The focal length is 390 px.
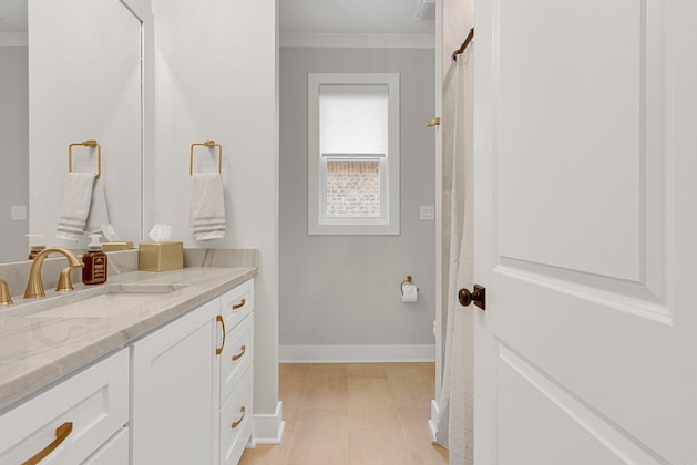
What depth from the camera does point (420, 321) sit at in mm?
3238

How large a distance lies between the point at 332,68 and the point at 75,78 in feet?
6.78

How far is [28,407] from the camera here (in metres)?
0.58

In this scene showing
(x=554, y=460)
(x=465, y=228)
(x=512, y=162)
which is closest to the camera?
(x=554, y=460)

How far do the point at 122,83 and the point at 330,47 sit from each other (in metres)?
1.83

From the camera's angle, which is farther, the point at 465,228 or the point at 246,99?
the point at 246,99

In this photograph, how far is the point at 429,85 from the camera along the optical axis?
323 centimetres

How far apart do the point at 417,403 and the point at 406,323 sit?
811 millimetres

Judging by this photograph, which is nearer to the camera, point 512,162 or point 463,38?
point 512,162

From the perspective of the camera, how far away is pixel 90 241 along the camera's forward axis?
61.7 inches

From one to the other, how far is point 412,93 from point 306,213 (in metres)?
1.31

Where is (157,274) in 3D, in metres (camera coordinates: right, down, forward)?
(-0.88, 0.19, 1.81)

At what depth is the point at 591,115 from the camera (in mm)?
633

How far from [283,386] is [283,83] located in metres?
2.34

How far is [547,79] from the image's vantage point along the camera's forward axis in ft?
2.48

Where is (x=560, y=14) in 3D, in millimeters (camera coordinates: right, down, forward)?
(385, -395, 716)

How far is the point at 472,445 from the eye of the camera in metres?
1.48

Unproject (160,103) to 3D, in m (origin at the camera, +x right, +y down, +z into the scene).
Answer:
(-1.01, -0.69, 2.12)

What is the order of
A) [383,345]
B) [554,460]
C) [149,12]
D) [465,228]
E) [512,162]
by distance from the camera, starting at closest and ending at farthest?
[554,460] < [512,162] < [465,228] < [149,12] < [383,345]

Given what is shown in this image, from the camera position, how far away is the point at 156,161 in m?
2.11

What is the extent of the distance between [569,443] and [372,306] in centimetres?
257

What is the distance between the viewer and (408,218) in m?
3.24

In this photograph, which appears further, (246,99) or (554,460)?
(246,99)
